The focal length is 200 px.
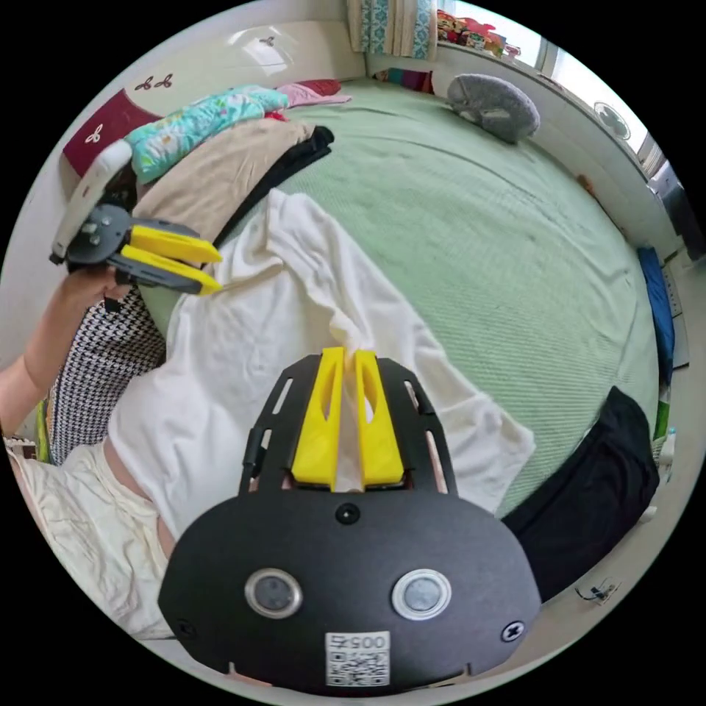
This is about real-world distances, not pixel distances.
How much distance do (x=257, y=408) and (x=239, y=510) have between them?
192mm

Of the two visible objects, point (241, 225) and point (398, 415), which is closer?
point (398, 415)

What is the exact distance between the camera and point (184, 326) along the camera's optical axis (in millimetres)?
237

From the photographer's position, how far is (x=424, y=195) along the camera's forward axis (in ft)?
0.862

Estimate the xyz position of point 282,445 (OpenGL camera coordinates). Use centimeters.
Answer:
(-2.6, -3.1, -6.7)

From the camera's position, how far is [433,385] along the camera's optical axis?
208mm

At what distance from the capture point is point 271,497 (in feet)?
0.154

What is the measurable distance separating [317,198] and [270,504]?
36.8 cm

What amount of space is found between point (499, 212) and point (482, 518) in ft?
1.417

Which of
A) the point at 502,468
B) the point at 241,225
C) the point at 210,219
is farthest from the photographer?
the point at 241,225

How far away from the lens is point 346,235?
0.246 m

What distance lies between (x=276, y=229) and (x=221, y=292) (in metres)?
0.115

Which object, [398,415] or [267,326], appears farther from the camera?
[267,326]

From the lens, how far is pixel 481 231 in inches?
9.81

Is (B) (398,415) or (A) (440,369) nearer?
(B) (398,415)

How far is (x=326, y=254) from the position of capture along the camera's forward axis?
0.241 m

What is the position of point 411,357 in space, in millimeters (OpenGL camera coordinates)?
(60, 0, -212)

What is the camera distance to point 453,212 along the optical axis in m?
0.256

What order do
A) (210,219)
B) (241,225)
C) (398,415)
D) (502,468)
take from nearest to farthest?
1. (398,415)
2. (502,468)
3. (210,219)
4. (241,225)

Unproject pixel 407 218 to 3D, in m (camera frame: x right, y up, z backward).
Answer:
(0.078, 0.203, -0.255)

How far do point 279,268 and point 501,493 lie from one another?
39.5 centimetres

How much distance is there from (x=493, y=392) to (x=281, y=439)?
9.01 inches

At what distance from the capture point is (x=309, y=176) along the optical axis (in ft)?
0.901
